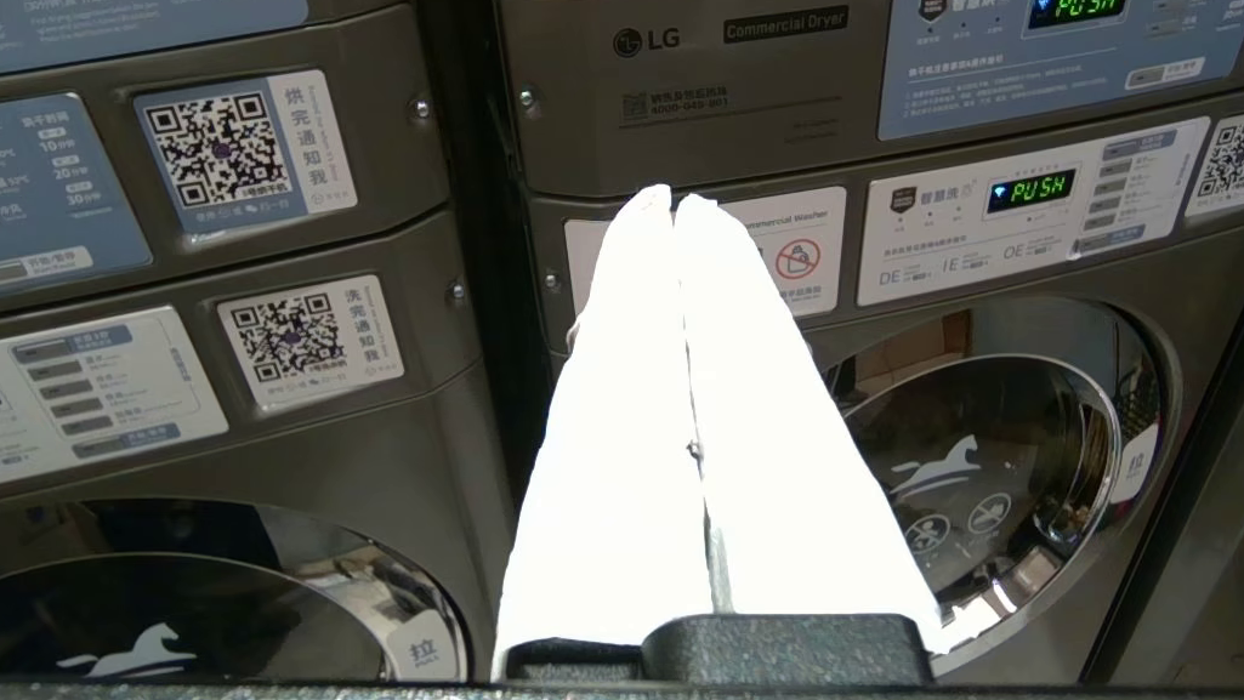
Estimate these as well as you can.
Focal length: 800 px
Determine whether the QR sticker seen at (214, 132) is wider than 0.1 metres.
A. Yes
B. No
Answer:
B
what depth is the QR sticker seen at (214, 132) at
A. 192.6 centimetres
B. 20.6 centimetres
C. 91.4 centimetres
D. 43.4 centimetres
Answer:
D
